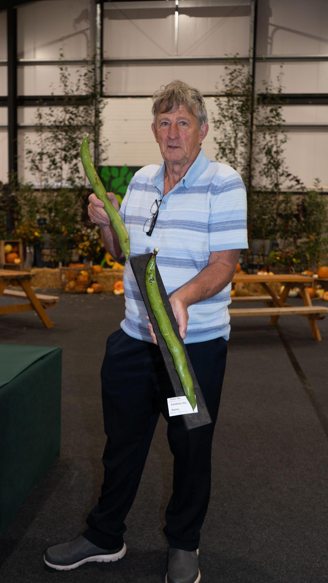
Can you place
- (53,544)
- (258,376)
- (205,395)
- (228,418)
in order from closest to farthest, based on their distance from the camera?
(205,395) → (53,544) → (228,418) → (258,376)

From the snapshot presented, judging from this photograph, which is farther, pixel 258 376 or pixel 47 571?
pixel 258 376

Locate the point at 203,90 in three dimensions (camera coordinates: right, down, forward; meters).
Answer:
(0.79, -3.98, 9.93)

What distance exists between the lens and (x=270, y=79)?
32.6 ft

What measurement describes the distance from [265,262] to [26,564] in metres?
7.73

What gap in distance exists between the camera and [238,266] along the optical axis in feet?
28.4

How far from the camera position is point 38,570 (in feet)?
5.00

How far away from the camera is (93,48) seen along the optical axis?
10192 millimetres

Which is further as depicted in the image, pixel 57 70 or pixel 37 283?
pixel 57 70

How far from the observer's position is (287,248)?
359 inches

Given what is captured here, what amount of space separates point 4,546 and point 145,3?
1073 cm

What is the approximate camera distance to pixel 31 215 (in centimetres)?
900

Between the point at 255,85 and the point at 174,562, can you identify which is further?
the point at 255,85

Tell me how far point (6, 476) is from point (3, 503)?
85mm

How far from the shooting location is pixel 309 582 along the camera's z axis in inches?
58.8

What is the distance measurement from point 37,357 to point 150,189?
3.02ft

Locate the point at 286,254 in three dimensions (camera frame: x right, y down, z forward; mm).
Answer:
(2090, -620, 8501)

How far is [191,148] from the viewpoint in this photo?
4.43ft

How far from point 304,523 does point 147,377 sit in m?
0.90

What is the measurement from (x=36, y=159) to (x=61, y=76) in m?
1.88

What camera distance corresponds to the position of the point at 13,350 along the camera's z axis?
2080 millimetres

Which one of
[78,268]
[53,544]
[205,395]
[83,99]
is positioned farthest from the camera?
[83,99]

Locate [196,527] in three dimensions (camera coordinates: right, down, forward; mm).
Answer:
(98, 701, 1486)
